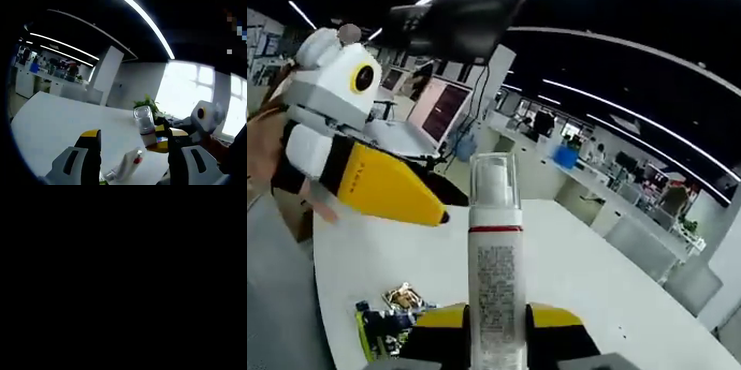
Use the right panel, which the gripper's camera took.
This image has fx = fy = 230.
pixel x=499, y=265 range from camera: 9.9 cm
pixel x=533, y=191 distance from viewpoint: 288.4 cm
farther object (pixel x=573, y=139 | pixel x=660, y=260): pixel x=573, y=139
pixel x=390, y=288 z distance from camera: 34.5 cm
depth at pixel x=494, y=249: 10.2 cm
